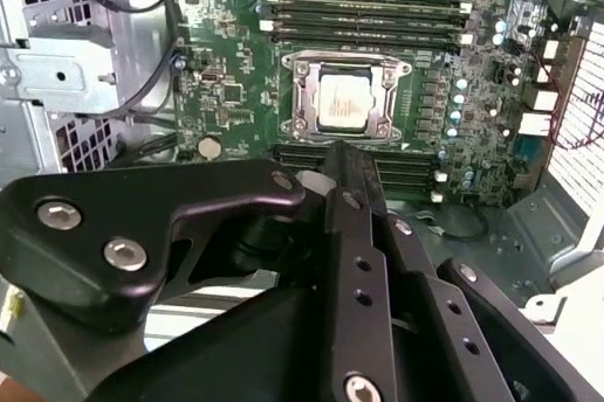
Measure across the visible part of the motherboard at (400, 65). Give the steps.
Real size ~ 28.0 cm
Edges: (182, 38), (529, 81)
Size in pixels = sqrt((529 - 182)**2 + (81 - 38)**2) = 350 px
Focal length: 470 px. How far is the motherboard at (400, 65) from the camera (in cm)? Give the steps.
Depth = focal length * real size / size in pixels = 470 * 28.0 / 350 = 37.6 cm
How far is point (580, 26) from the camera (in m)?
0.322
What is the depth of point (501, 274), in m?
0.339
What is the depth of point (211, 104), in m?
0.395
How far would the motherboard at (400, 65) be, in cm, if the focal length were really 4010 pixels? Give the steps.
Depth = focal length * real size / size in pixels = 4010 * 28.0 / 350 = 320.8 cm
